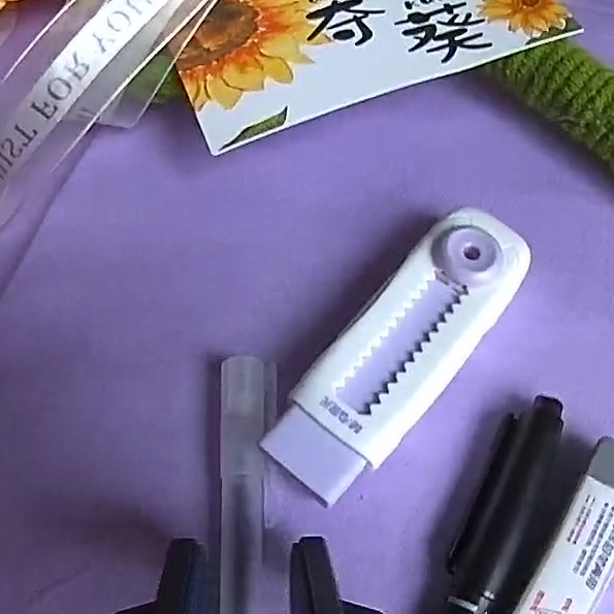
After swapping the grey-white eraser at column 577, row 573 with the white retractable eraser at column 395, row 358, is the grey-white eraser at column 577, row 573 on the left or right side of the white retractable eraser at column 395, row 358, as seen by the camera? left
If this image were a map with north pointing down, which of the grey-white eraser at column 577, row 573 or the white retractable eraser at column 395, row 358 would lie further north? the grey-white eraser
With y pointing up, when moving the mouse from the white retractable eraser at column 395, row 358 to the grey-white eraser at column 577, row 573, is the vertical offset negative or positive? negative
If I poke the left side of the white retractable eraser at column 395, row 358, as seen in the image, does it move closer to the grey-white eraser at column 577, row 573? yes
